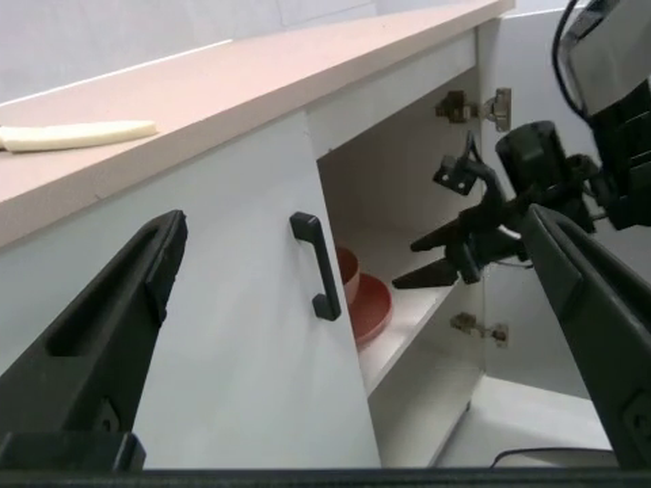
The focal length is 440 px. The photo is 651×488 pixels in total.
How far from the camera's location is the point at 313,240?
0.342 m

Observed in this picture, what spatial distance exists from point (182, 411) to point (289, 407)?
0.360 feet

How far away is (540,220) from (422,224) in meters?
0.687

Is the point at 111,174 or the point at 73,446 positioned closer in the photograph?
the point at 73,446

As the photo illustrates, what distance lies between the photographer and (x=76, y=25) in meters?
0.750

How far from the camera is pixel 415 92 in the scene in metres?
0.478

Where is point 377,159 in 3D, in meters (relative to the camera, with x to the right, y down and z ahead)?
(0.092, -0.149, 0.790)

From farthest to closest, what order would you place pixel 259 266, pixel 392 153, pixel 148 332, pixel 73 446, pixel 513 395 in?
pixel 513 395 > pixel 392 153 > pixel 259 266 > pixel 148 332 > pixel 73 446

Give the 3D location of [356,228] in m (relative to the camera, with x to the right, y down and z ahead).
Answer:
(0.058, -0.029, 0.855)

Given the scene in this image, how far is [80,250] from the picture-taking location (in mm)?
216

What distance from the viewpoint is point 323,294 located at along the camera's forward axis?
0.383m

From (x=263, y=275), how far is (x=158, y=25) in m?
0.759

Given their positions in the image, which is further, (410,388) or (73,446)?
(410,388)

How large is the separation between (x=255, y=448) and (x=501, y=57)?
56.3 centimetres

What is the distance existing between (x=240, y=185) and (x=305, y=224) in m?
0.064

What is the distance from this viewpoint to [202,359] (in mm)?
288

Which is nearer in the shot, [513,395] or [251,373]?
[251,373]

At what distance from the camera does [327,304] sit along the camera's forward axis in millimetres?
374

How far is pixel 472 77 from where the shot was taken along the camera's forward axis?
2.064 feet

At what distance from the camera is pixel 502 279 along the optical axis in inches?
29.86

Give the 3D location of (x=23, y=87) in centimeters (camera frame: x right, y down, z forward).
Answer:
(-48.0, -24.9, 70.7)

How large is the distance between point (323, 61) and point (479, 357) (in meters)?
0.691

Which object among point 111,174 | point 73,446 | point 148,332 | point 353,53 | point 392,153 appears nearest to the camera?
point 73,446
